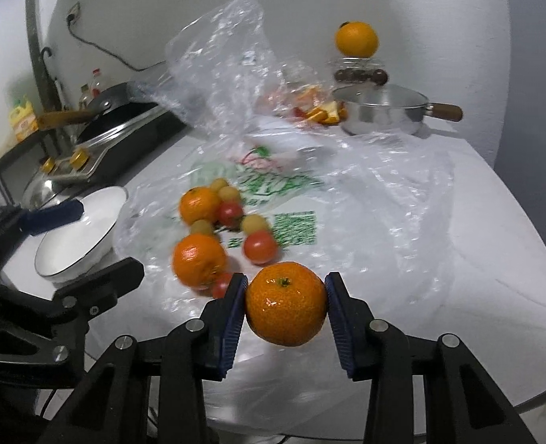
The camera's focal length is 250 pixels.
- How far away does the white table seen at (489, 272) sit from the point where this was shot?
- 5.8 inches
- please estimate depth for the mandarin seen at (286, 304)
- 3.8 inches
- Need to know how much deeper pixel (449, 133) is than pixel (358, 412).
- 9.6 inches
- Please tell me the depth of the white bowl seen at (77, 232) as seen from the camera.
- 11.3 inches
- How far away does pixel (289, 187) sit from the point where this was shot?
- 11.1 inches
